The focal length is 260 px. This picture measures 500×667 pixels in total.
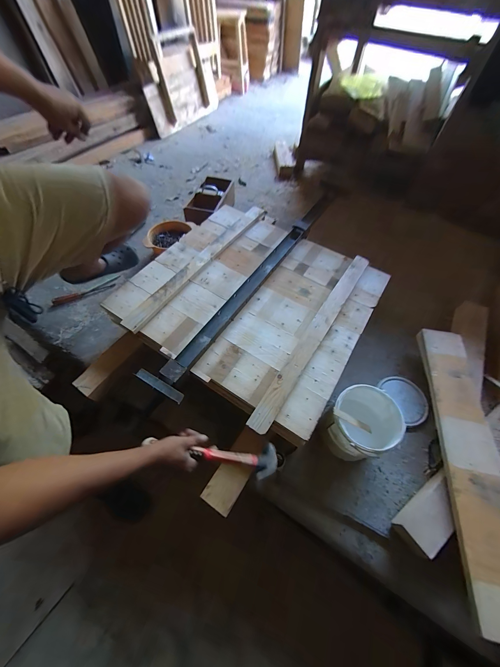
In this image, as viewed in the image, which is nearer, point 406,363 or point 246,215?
point 406,363

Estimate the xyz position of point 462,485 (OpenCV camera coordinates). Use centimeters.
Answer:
(57.2, 41.0, 69.6)

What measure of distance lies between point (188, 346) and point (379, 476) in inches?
28.70

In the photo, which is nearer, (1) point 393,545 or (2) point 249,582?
(1) point 393,545

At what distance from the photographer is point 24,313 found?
474 millimetres

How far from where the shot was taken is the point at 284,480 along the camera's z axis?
80.3 centimetres

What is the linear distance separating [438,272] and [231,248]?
1.005 meters

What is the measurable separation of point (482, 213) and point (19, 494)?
7.122ft

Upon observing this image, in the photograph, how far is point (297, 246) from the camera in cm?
109.4

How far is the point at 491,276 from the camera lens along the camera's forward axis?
1250mm

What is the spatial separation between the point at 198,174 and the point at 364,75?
4.205 feet

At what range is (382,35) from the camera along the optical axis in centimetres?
127.6

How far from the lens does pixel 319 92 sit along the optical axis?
1562mm

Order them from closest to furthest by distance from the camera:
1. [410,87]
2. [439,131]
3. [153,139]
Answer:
[439,131]
[410,87]
[153,139]

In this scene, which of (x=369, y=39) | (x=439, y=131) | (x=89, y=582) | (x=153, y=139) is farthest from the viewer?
(x=153, y=139)

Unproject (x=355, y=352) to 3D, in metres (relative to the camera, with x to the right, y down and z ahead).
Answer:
(0.417, 0.074, 1.028)

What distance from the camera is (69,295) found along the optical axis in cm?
116.0

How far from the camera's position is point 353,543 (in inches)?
28.38

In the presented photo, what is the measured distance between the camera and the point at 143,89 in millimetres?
2079

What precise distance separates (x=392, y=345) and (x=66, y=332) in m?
1.340

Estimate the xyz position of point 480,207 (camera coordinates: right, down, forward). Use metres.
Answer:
(1.293, -0.708, 1.454)

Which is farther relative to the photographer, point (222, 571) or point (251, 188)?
point (251, 188)

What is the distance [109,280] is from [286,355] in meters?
0.929
